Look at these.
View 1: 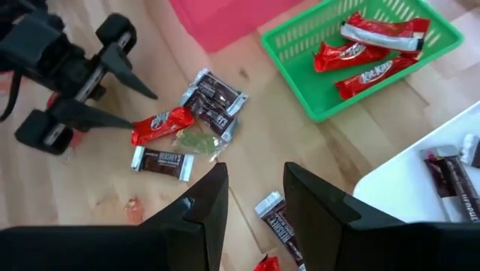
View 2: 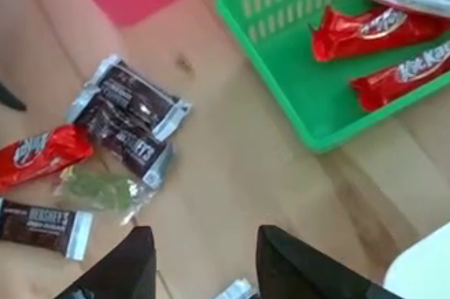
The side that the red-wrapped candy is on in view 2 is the right.
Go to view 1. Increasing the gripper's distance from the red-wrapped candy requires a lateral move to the left.
